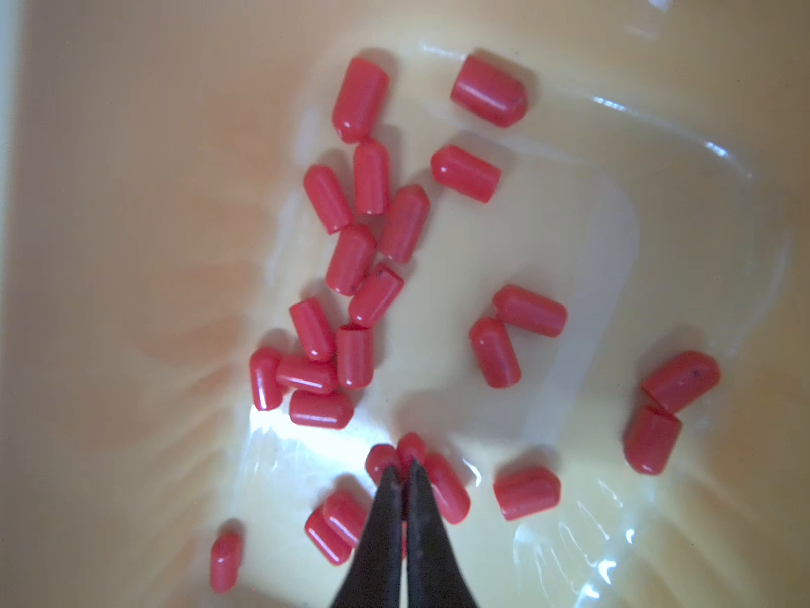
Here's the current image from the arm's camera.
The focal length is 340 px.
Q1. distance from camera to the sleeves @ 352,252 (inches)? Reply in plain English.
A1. The sleeves @ 352,252 lies at roughly 3.8 in from the camera.

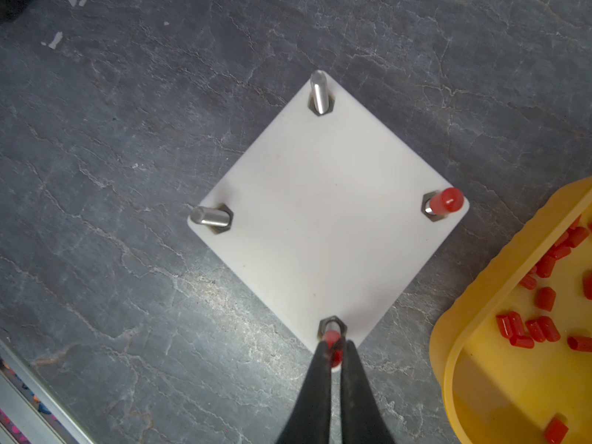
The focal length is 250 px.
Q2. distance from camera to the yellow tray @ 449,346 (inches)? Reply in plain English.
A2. The yellow tray @ 449,346 lies at roughly 6.7 in from the camera.

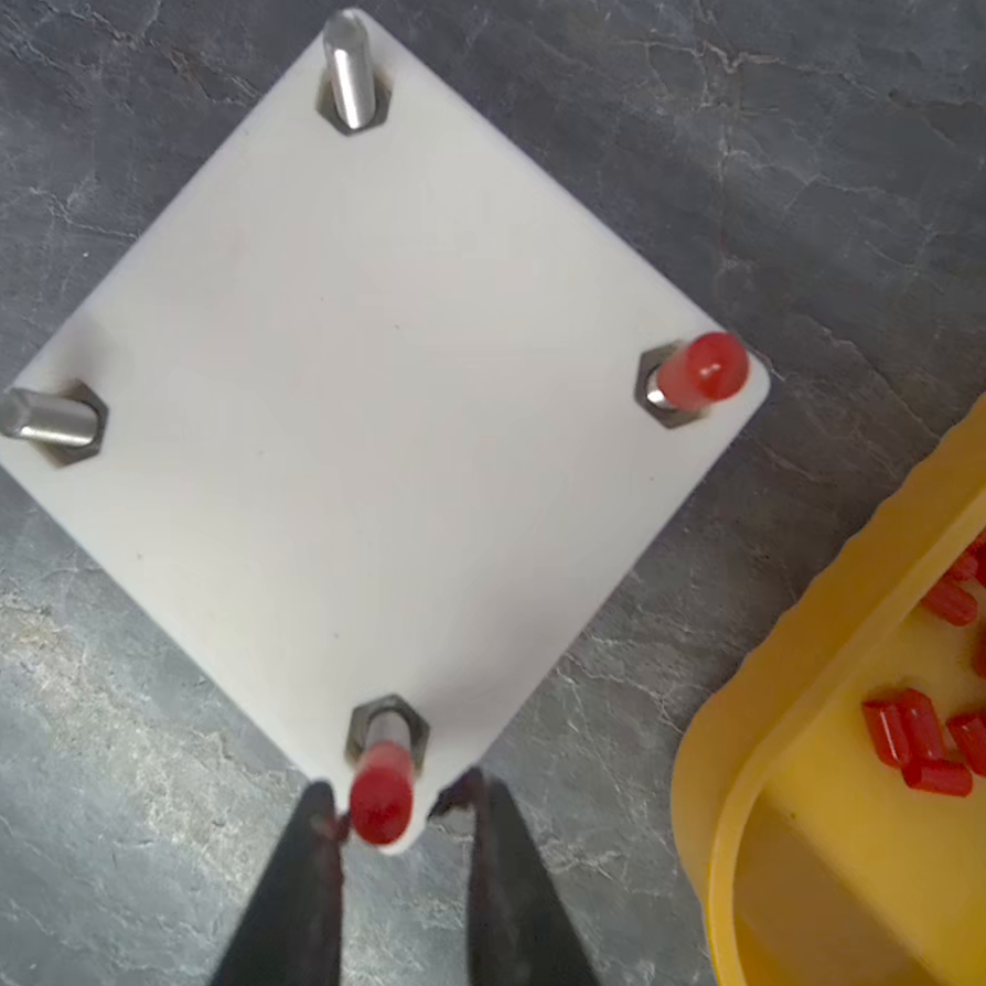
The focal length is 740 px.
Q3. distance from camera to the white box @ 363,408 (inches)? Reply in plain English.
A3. The white box @ 363,408 lies at roughly 5.4 in from the camera.

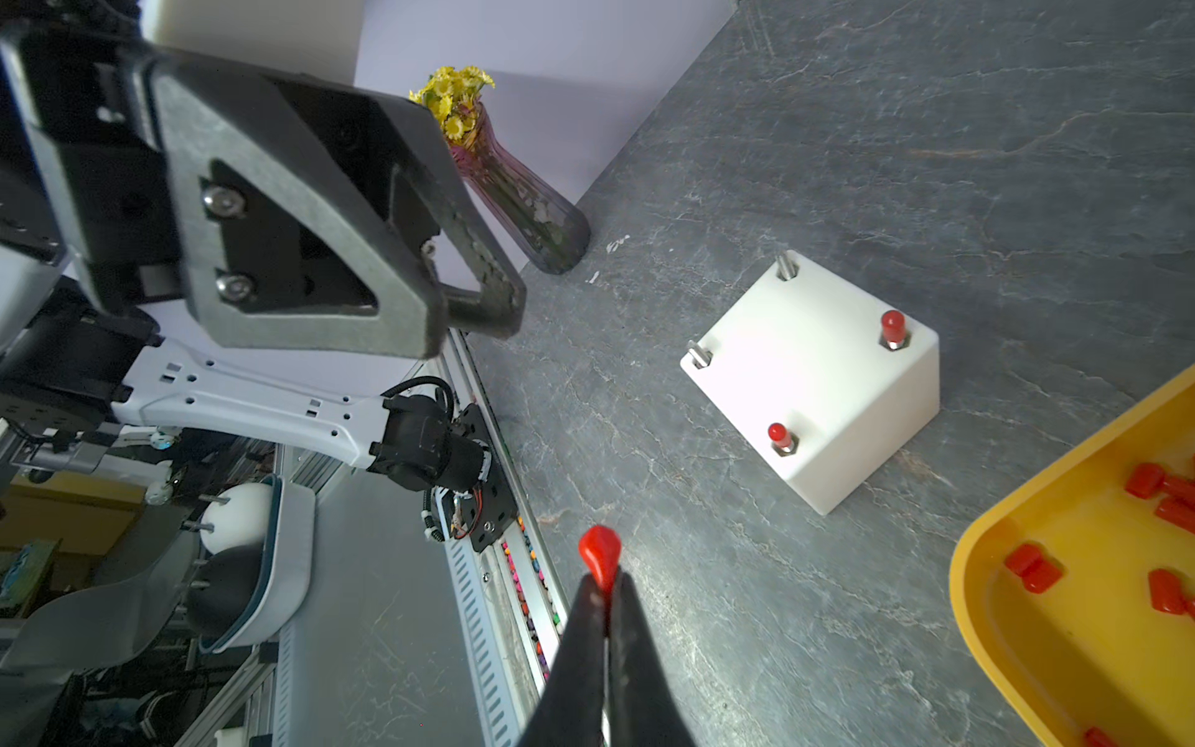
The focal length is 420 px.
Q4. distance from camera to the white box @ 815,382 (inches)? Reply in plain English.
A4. The white box @ 815,382 lies at roughly 9.7 in from the camera.

